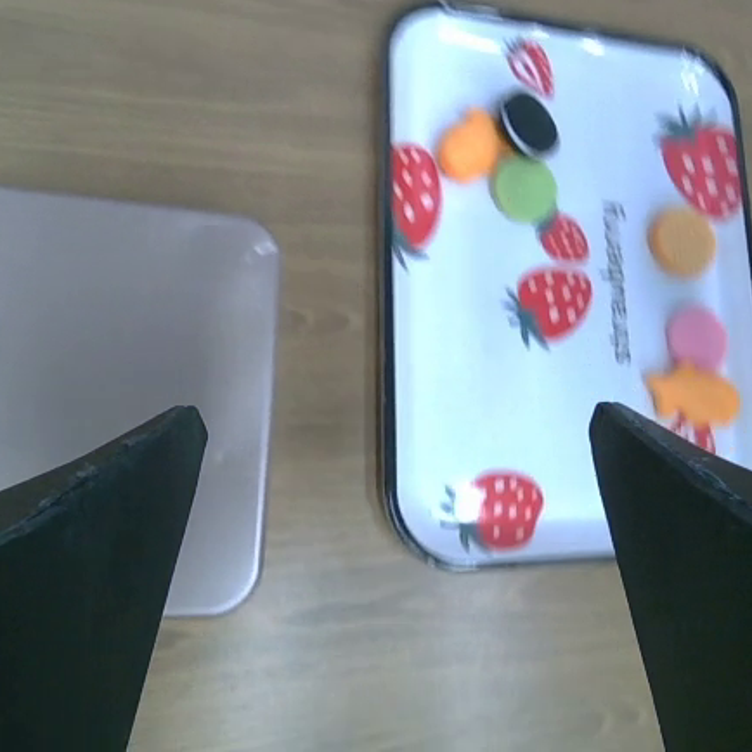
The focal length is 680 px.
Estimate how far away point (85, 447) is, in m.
0.296
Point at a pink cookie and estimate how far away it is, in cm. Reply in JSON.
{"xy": [695, 331], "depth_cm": 45.4}
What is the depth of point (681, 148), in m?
0.484
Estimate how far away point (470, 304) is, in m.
0.418
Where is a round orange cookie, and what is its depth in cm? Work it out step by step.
Position in the image: (680, 239)
Endpoints: (656, 216), (706, 266)
Size in the image = sqrt((706 - 656)^2 + (266 - 216)^2) = 71 px
Real size: about 4.9 cm
Depth = focal length * real size / size in the image = 680 * 4.9 / 71 = 46.9 cm
